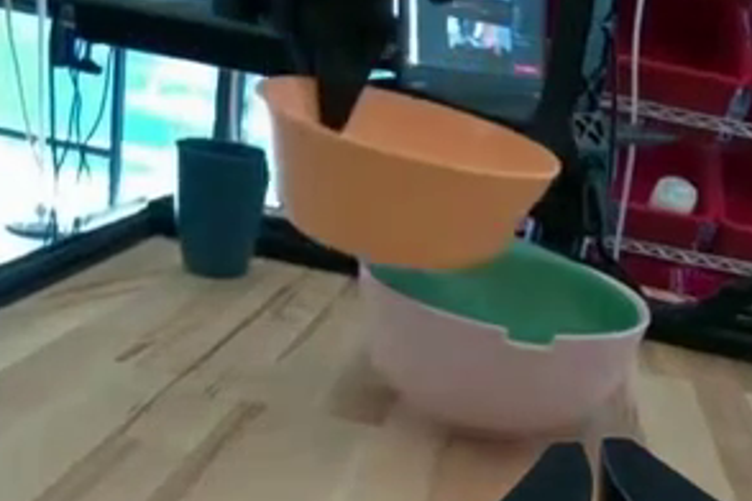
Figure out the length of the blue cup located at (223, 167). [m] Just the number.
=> 0.111
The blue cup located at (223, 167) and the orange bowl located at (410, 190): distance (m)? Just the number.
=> 0.325
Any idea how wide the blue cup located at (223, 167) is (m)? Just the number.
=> 0.067
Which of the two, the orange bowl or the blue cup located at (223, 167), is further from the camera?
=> blue cup
